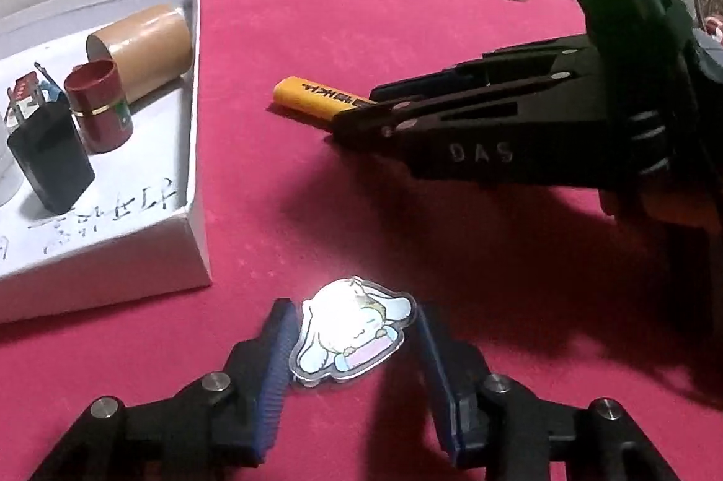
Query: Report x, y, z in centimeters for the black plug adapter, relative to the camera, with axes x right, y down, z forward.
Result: -12.6, -2.3, 12.0
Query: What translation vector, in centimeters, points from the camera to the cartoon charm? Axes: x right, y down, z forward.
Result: 0.0, 3.2, 11.2
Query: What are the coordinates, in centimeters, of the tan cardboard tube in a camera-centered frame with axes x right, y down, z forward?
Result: -10.8, -9.4, 16.5
